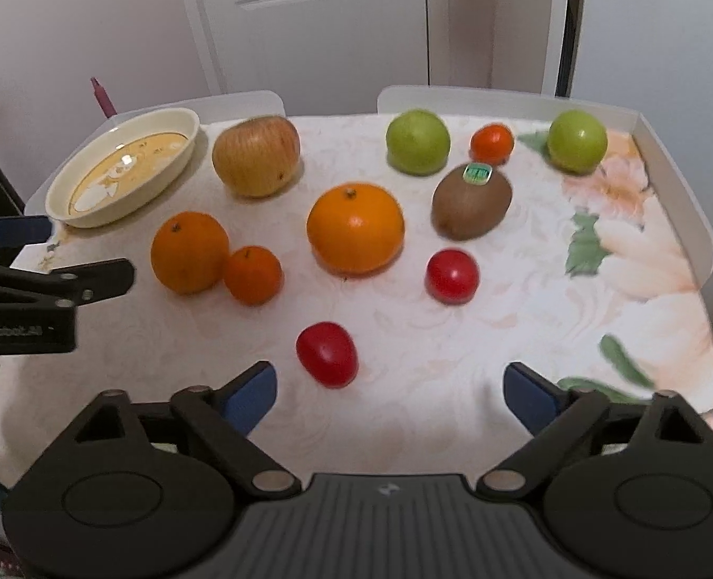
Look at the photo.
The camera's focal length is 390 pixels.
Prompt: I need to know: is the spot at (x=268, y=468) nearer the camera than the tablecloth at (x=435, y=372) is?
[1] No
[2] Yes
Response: 2

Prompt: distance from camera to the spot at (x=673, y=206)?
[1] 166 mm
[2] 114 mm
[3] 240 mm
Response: 3

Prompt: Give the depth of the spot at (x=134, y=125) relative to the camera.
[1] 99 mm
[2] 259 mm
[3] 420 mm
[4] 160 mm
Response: 3

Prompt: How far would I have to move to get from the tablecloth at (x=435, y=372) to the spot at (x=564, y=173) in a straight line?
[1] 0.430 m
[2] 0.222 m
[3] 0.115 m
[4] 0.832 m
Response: 2

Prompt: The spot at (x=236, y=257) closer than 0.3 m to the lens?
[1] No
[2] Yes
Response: 2

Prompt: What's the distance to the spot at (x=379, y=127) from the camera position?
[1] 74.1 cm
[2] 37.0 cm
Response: 2

